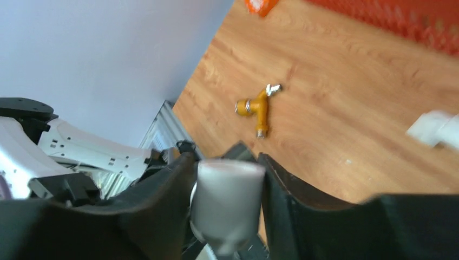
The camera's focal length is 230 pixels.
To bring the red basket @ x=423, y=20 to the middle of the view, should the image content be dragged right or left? left
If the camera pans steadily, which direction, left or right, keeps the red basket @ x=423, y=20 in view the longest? right
